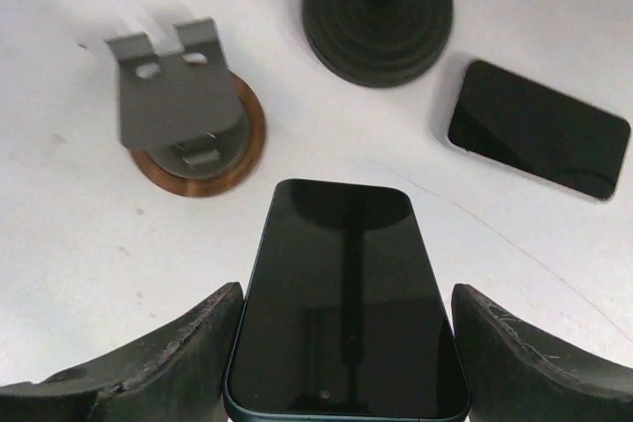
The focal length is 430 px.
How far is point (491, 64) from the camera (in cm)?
31.9
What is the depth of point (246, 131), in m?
0.292
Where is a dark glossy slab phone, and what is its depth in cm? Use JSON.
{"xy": [343, 248], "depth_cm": 17.1}
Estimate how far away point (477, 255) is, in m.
0.323
